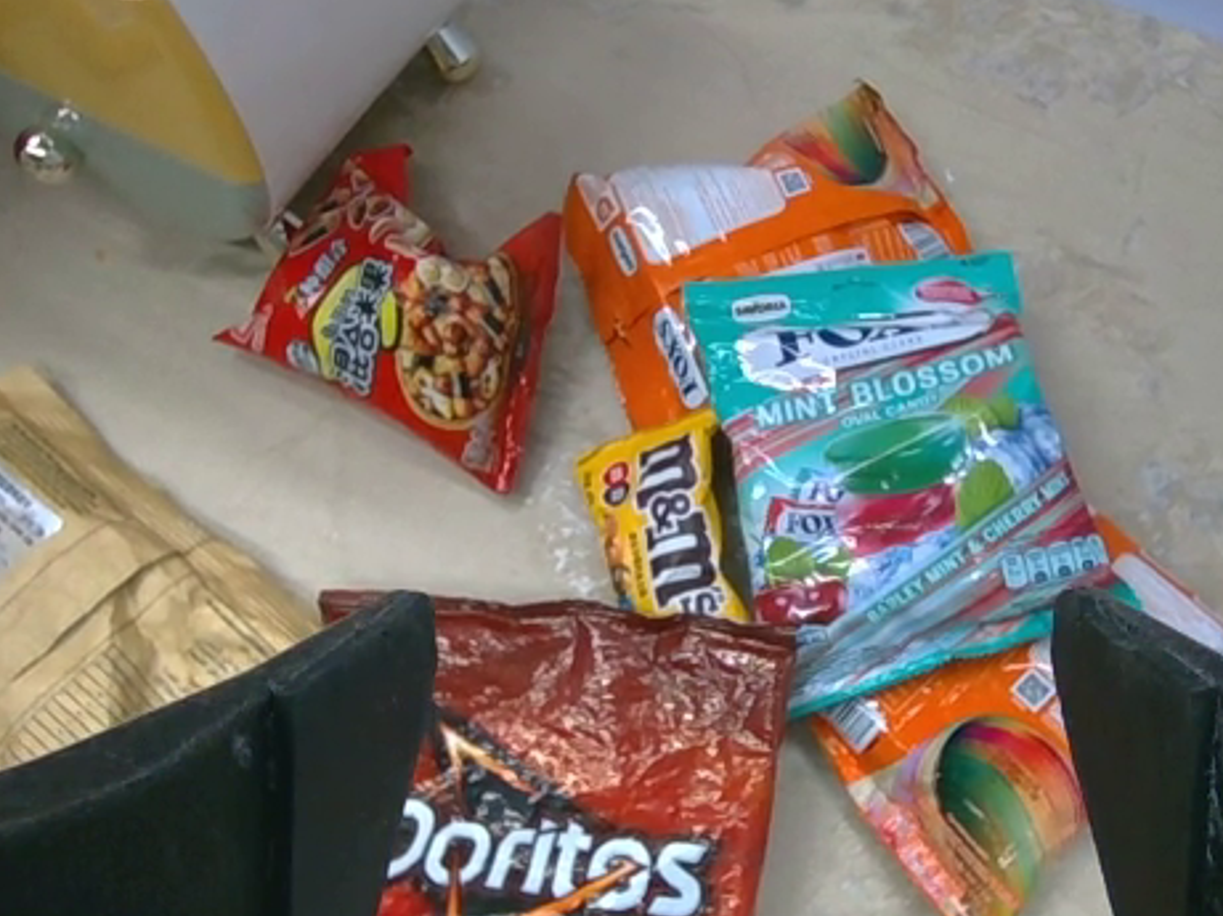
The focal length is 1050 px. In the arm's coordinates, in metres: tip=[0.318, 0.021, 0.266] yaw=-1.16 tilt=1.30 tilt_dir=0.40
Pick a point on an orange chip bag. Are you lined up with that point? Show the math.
Orange chip bag: pixel (953, 763)
Where the gripper would land if lowered vertically: (728, 801)
Gap right in the picture ≈ 0.078 m
Gap up in the picture ≈ 0.014 m
Picture right, in the arm's axes = (cos(yaw), sin(yaw)) = (cos(-1.16), sin(-1.16)) = (0.399, -0.917)
Picture up, in the arm's axes = (-sin(yaw), cos(yaw)) = (0.917, 0.399)
Move = gap right · picture right + gap up · picture up = 0.078 · (0.399, -0.917) + 0.014 · (0.917, 0.399) = (0.044, -0.066) m
Target = tip + move = (0.318, 0.021) + (0.044, -0.066) = (0.362, -0.045) m
Distance to move = √(0.044² + (-0.066)²) = 0.079 m
Lined up (within 0.02 m)? 0.079 ≥ 0.02, so no
